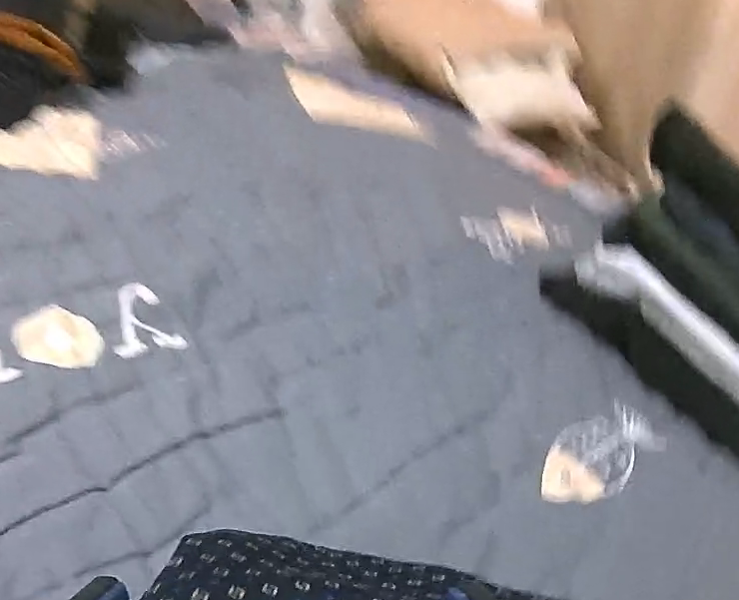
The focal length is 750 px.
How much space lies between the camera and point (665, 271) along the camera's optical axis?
0.60 m

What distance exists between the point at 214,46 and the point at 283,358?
0.93 m

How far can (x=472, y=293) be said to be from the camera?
2.154ft

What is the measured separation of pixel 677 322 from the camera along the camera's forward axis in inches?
23.16

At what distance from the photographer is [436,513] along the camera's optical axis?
416 millimetres

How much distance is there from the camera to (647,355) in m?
0.62

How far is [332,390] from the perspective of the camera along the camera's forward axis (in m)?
0.49

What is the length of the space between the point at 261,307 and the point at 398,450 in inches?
6.48

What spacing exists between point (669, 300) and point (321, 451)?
33.4cm

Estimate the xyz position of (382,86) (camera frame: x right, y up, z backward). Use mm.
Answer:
(29, 382, -1296)

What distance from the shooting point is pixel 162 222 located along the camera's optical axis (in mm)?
632

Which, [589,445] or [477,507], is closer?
[477,507]

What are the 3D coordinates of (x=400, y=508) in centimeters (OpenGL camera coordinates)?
(1.9, -11.7, -41.2)

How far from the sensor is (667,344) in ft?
1.97

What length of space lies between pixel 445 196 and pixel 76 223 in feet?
1.41

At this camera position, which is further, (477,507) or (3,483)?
(477,507)

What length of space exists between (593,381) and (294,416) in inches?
10.28

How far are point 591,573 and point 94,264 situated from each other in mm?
416

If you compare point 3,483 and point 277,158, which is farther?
point 277,158

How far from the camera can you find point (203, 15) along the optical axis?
59.37 inches

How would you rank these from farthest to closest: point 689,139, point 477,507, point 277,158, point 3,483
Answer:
1. point 277,158
2. point 689,139
3. point 477,507
4. point 3,483

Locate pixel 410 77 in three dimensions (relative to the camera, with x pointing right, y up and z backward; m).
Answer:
(0.100, 0.505, -1.642)

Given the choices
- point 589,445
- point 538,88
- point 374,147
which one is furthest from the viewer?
point 538,88
